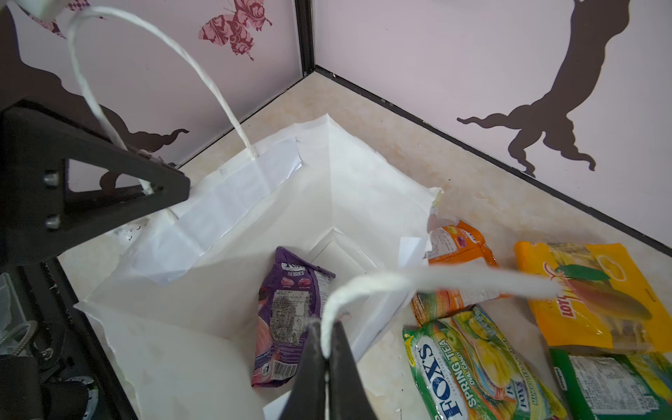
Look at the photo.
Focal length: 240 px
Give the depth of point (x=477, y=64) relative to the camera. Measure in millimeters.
463 millimeters
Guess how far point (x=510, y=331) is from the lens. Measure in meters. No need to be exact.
0.35 meters
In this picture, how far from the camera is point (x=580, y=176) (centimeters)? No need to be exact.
46 centimeters
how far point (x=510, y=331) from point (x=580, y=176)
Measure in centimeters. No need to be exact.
33 centimeters
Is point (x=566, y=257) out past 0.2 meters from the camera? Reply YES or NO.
YES
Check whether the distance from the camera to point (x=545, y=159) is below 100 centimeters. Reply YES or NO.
YES
